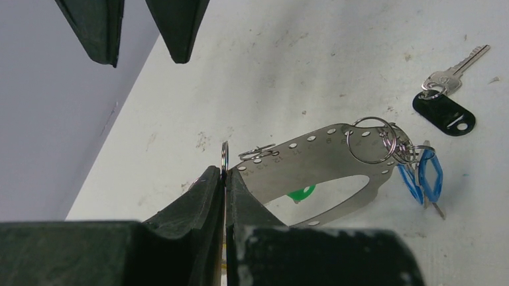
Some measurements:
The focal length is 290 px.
How far must I push the gripper forward so the fingertips line up with the silver key at [445, 77]? Tell me briefly. Still 4.2 inches.
Is the silver key at [445, 77] positioned to the left or right of the gripper in this frame? Tell me briefly. Should be right.
Tell me the sideways distance I'd have to cover to line up with the black tag at [447, 115]. Tell me briefly. 6.6 inches to the right, roughly.
what depth is the black tag at [447, 115] at
Tell me briefly. Around 8.5 inches.
